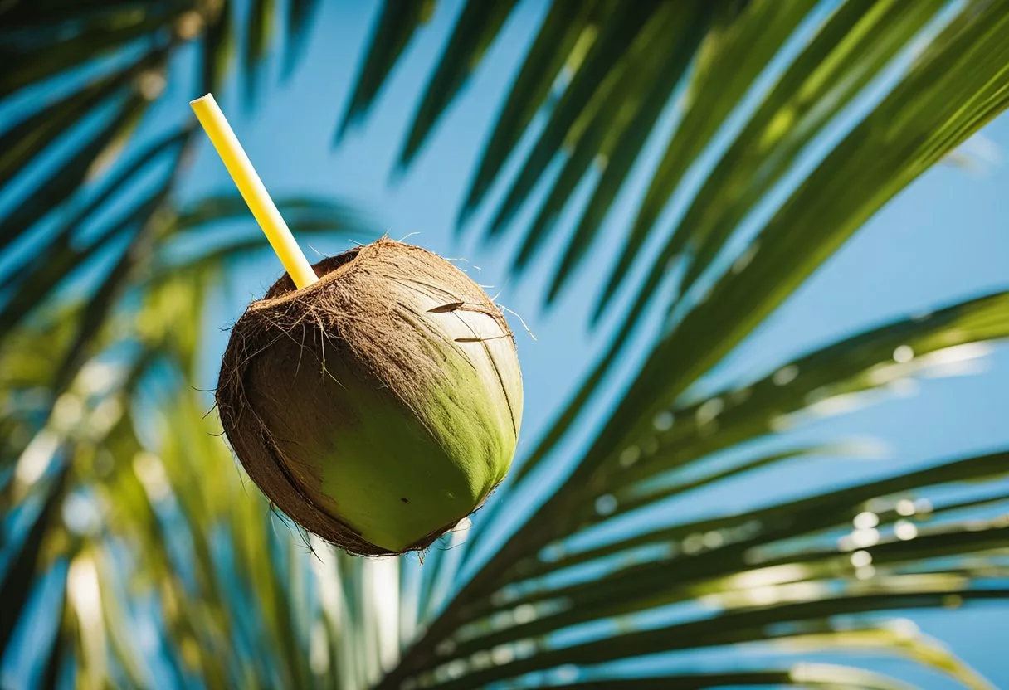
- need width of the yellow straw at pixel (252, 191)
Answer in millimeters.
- 11 millimeters
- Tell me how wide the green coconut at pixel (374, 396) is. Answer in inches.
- 5.5 inches
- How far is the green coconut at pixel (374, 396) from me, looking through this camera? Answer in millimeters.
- 657 millimeters
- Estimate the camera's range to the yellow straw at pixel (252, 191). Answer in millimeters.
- 662 millimeters
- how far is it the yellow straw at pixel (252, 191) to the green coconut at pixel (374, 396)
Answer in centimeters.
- 10.5 centimeters
